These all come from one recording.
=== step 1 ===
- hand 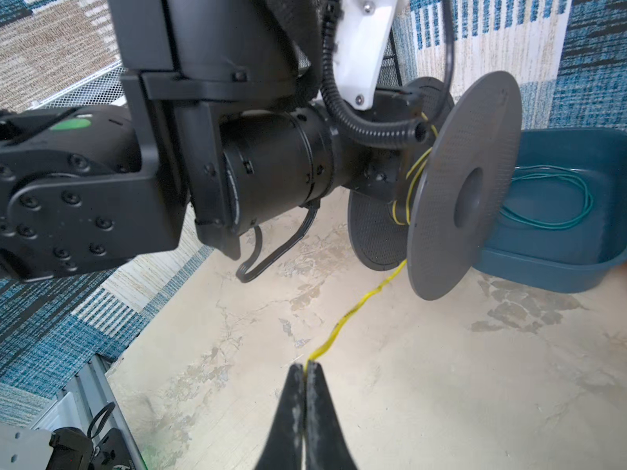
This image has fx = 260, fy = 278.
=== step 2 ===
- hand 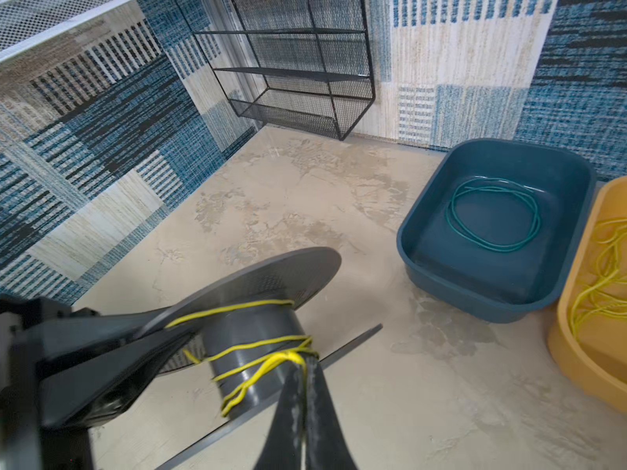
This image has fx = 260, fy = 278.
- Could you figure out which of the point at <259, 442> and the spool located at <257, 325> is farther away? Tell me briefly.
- The point at <259, 442>, it's more distant.
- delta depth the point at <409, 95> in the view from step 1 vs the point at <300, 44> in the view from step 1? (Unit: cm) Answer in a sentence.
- The point at <409, 95> in the view from step 1 sits 4.8 cm further back.
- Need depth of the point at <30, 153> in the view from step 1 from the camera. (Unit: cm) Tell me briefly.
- Depth: 8.9 cm.
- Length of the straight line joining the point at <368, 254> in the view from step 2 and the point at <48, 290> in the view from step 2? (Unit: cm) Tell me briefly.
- Estimated: 68.2 cm.
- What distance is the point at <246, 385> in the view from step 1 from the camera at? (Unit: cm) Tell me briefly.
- Roughly 39.8 cm from the viewpoint.
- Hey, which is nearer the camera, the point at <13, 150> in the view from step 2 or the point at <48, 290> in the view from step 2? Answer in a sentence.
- The closer one is the point at <13, 150> in the view from step 2.
